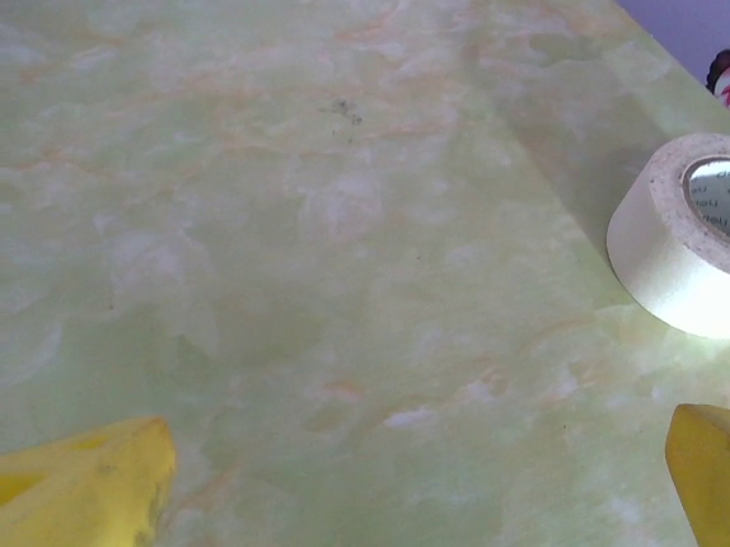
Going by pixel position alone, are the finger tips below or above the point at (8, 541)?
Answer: In the image, the finger tips are above the point at (8, 541).
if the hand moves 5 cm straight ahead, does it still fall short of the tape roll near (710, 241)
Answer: Yes.
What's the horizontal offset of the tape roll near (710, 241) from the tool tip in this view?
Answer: Estimate: 9.3 cm right.
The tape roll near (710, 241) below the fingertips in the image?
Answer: No.
